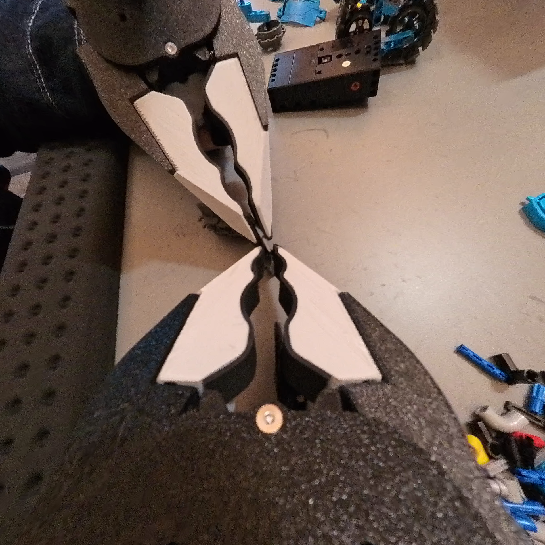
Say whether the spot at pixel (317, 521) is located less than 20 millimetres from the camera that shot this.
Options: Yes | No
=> No
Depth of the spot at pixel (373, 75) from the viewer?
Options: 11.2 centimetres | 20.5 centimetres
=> 20.5 centimetres
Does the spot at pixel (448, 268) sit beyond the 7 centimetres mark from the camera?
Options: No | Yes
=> Yes
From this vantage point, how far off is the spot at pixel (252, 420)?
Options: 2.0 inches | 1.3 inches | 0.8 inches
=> 2.0 inches
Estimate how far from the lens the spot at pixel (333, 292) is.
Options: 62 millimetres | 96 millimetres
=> 96 millimetres
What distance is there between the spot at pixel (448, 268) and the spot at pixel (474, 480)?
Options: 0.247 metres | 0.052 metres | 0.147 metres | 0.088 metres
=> 0.147 metres
